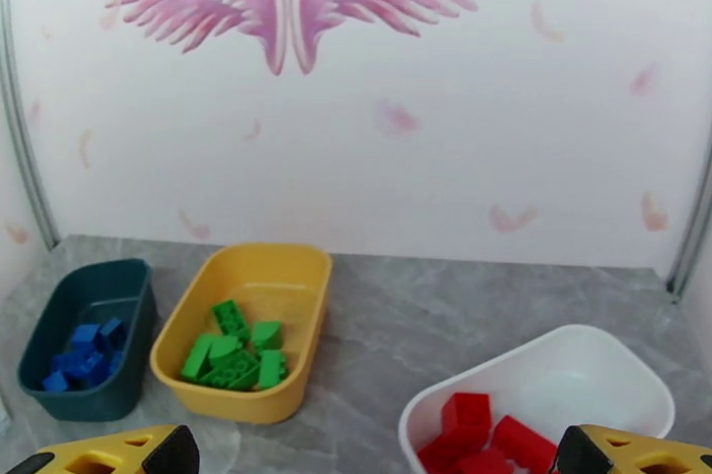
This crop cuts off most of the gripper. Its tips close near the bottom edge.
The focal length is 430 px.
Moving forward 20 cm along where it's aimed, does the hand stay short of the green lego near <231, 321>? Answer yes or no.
yes
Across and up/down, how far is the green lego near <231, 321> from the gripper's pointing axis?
left by 17.0 cm / down by 22.0 cm
